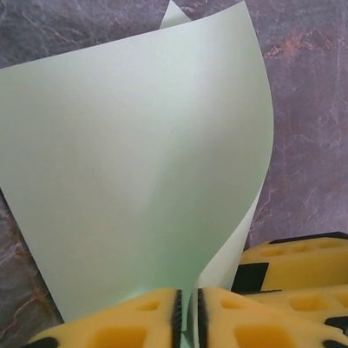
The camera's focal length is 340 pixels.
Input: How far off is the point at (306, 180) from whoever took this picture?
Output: About 19.1 cm
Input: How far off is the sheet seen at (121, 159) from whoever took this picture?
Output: About 10.3 cm
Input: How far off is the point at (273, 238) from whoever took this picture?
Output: About 17.0 cm
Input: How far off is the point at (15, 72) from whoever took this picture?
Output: About 8.0 cm
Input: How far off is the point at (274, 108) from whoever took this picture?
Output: About 16.0 cm
